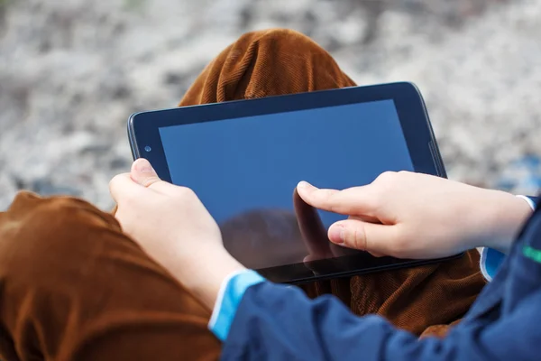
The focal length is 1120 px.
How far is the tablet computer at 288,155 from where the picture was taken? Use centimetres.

82.4

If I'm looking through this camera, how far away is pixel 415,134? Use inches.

33.7

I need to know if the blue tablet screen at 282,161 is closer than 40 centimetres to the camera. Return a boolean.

false

